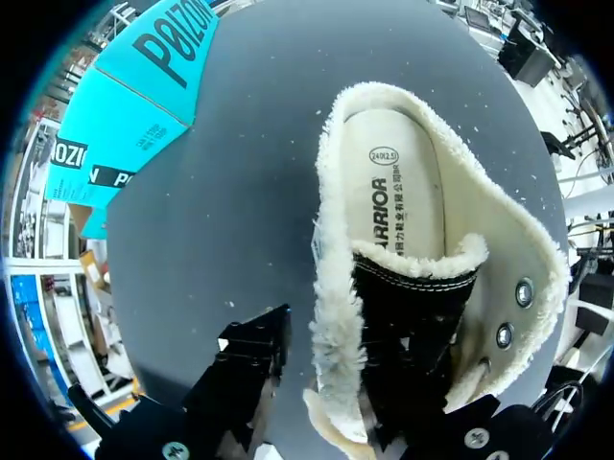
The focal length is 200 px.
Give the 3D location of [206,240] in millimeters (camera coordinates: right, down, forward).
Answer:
(-94, 4, 164)

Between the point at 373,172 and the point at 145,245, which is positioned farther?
the point at 145,245

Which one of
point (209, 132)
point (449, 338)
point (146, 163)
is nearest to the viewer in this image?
point (449, 338)

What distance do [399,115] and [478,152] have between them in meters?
0.088

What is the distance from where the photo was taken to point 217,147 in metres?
0.167

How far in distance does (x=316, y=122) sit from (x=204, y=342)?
0.748 feet

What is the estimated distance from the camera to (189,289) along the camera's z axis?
16.7cm

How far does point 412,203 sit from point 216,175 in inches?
6.32

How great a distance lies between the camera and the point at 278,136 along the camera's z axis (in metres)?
0.154

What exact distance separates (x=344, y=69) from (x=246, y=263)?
0.200 meters

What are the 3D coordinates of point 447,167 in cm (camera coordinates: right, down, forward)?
(7.1, -3.6, 8.5)

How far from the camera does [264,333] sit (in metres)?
0.082

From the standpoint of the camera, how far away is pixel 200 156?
0.564ft

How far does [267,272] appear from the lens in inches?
5.91

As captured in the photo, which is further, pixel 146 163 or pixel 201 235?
pixel 146 163

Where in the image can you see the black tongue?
(413,288)

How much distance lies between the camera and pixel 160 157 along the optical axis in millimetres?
189

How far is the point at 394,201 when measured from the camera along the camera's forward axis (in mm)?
103
